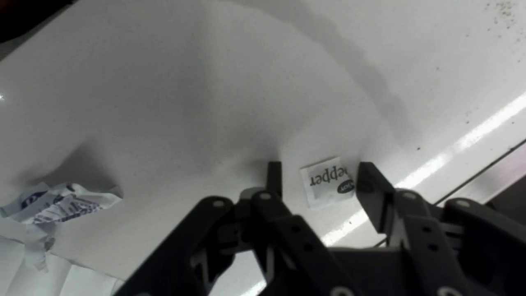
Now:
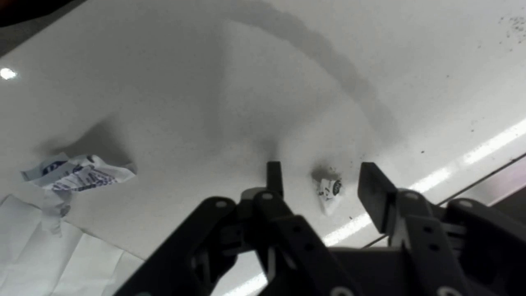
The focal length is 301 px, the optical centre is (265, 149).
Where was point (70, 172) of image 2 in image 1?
[51, 203]
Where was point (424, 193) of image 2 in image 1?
[422, 192]
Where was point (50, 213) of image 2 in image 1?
[34, 248]
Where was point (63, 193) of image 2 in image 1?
[45, 225]
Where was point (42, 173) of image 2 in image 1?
[21, 207]
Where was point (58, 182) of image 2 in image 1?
[39, 215]
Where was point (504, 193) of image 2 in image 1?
[505, 184]
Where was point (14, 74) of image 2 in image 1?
out of view
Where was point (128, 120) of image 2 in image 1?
[108, 142]
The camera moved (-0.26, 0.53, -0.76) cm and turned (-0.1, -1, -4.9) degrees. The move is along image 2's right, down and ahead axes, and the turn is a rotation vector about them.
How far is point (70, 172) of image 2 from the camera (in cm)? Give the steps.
Match in image 1: (51, 203)
Lens distortion: small
Without the rotation = (51, 203) rotated by (0.1, 1, 4.9) degrees = (55, 184)
Disparity in x = 55 - 70 = -15 px
Pixels from centre = 55 - 265 = -210 px
Depth = (focal length * move right - pixels from centre * move ahead) / disparity = (301 * (-0.26) - (-210) * (-0.76)) / (-15) = (-78.26 - 159.6) / (-15) = -237.86 / (-15) = 15.9 cm
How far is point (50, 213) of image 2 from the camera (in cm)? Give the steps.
Match in image 1: (34, 248)
Lens distortion: small
Without the rotation = (34, 248) rotated by (0.1, 1, 4.9) degrees = (35, 227)
Disparity in x = 35 - 50 = -15 px
Pixels from centre = 35 - 265 = -230 px
Depth = (focal length * move right - pixels from centre * move ahead) / disparity = (301 * (-0.26) - (-230) * (-0.76)) / (-15) = (-78.26 - 174.8) / (-15) = -253.06 / (-15) = 16.9 cm
